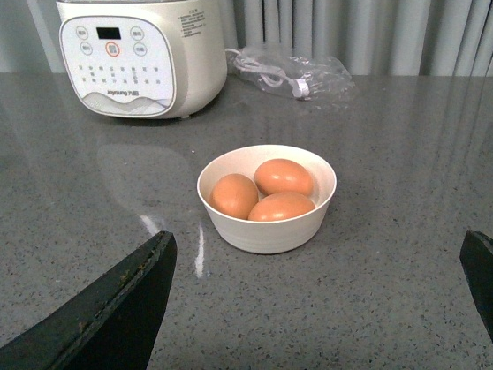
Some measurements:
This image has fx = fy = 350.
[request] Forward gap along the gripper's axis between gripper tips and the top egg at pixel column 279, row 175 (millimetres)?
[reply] roughly 198 mm
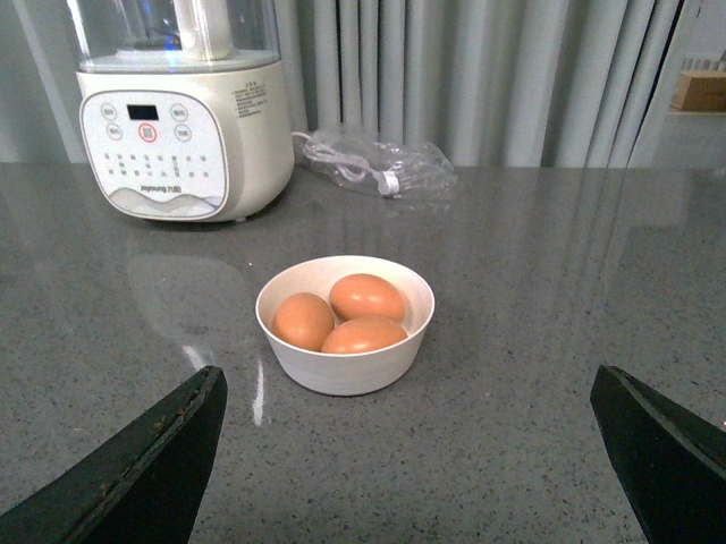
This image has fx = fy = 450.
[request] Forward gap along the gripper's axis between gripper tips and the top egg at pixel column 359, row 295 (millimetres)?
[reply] roughly 198 mm
